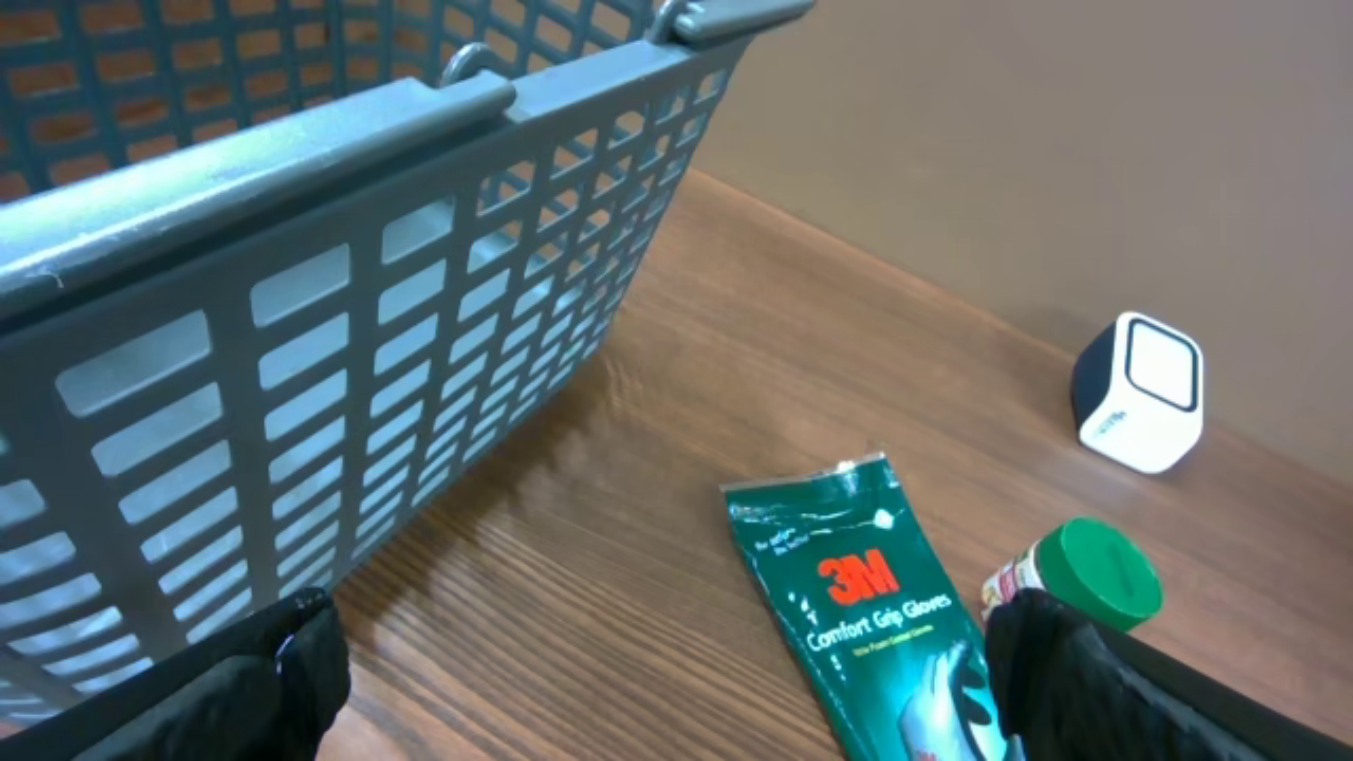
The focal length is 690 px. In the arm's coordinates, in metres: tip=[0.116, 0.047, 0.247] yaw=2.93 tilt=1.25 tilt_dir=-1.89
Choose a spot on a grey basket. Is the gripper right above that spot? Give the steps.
Grey basket: pixel (449, 263)
Spot straight below the gripper: below the picture
Offset right in the picture ≈ -0.055 m
Offset up in the picture ≈ 0.126 m
Picture right, in the arm's axes = (cos(yaw), sin(yaw)) = (cos(2.93), sin(2.93)) = (-0.978, 0.210)
Picture up, in the arm's axes = (-sin(yaw), cos(yaw)) = (-0.210, -0.978)
Move = offset right * picture right + offset up * picture up = -0.055 * (-0.978, 0.210) + 0.126 * (-0.210, -0.978) = (0.027, -0.135) m
Goal = tip + move = (0.116, 0.047) + (0.027, -0.135) = (0.143, -0.088) m
Distance to move = sqrt(0.027^2 + (-0.135)^2) = 0.138 m
Lined up (within 0.02 m)? 0.138 >= 0.02, so no
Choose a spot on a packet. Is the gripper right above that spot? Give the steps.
Packet: pixel (880, 630)
Spot straight below the gripper: below the picture
Offset right in the picture ≈ 0.209 m
Offset up in the picture ≈ 0.137 m
Picture right, in the arm's axes = (cos(yaw), sin(yaw)) = (cos(2.93), sin(2.93)) = (-0.978, 0.210)
Picture up, in the arm's axes = (-sin(yaw), cos(yaw)) = (-0.210, -0.978)
Move = offset right * picture right + offset up * picture up = 0.209 * (-0.978, 0.210) + 0.137 * (-0.210, -0.978) = (-0.233, -0.090) m
Goal = tip + move = (0.116, 0.047) + (-0.233, -0.090) = (-0.117, -0.043) m
Distance to move = sqrt((-0.233)^2 + (-0.090)^2) = 0.250 m
Lined up (within 0.02 m)? 0.250 >= 0.02, so no
